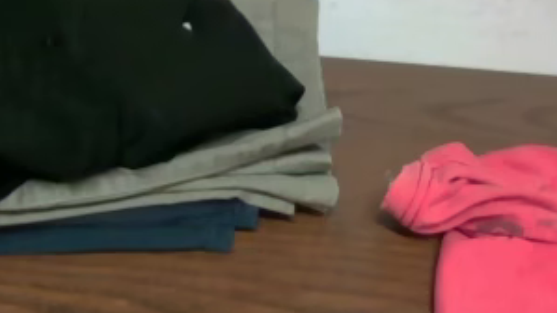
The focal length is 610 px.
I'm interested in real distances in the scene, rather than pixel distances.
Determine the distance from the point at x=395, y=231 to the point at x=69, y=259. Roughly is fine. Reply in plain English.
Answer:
Roughly 19 cm in a straight line.
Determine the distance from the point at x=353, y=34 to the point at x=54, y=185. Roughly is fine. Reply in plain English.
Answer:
Roughly 35 cm in a straight line.
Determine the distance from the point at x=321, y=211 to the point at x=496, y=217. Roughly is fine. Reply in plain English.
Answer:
Roughly 11 cm in a straight line.
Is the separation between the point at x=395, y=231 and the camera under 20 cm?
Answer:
no
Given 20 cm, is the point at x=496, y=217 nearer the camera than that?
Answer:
no
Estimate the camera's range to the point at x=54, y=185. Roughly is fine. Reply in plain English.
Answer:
It's roughly 35 cm from the lens.
